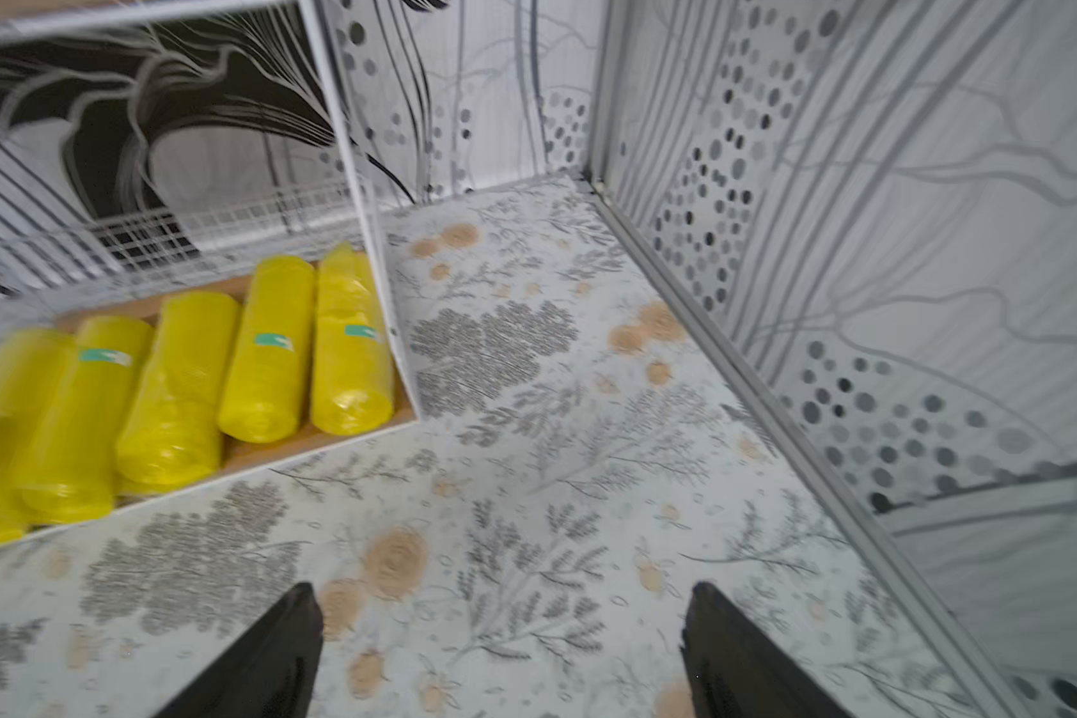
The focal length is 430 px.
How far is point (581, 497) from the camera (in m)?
0.288
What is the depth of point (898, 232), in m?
0.261
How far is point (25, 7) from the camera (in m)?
0.111
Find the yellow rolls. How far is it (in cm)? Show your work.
Pixel: (172, 389)
Opposite edges: (163, 493), (188, 292)
Apparent size = sqrt((188 - 163)^2 + (493 - 292)^2) = 203 px
Actual size ≈ 13.7 cm
Distance from the camera = focal length * actual size / apparent size = 430 * 13.7 / 203 = 29.0 cm
